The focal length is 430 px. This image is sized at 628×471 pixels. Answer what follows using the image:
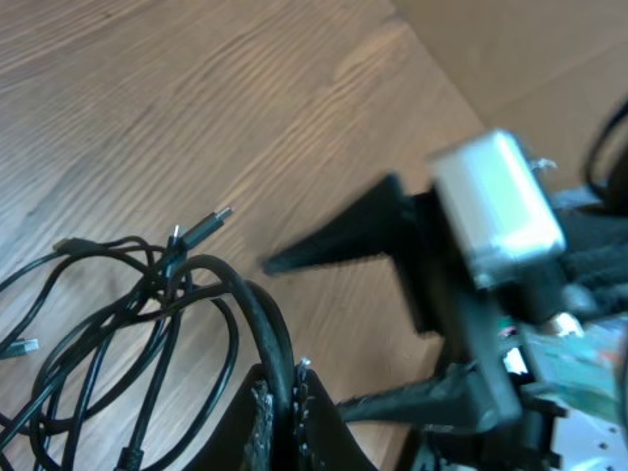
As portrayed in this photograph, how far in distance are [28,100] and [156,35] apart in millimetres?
158

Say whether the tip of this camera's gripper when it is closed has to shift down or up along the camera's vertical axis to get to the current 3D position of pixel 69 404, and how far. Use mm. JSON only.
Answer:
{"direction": "down", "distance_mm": 103}

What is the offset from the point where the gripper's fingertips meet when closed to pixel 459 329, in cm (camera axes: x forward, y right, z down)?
(7.9, 6.5, 0.4)

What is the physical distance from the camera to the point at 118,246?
1.255 feet

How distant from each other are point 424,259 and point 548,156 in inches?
29.24

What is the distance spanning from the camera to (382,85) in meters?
0.68

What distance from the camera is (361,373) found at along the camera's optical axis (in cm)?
51.8

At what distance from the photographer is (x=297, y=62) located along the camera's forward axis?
0.58 m

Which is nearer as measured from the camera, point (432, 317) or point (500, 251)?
point (500, 251)

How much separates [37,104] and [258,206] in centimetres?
23.6

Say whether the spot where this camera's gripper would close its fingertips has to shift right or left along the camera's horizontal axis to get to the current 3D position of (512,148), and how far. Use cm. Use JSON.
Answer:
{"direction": "right", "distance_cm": 6.5}

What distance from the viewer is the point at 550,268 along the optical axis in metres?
0.13

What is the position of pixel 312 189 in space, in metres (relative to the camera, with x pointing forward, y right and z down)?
(0.538, -0.003, -0.059)

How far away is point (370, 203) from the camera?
0.659 feet

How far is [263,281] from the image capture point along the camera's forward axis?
0.47 m

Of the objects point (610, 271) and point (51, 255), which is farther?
point (51, 255)

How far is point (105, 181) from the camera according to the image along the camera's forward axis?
39.0 cm

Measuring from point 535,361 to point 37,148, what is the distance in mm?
403

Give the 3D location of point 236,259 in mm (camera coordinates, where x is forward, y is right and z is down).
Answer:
(453, -84, 26)

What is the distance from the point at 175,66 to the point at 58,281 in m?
0.26

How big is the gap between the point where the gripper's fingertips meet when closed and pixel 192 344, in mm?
336

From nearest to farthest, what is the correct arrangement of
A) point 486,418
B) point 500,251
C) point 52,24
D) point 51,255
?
point 500,251, point 486,418, point 51,255, point 52,24

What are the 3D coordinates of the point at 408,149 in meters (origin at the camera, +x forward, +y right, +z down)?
(0.675, 0.147, -0.134)

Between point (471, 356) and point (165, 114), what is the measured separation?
39.3 centimetres

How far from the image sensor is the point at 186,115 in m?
0.46

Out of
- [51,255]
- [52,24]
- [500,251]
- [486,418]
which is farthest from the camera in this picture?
[52,24]
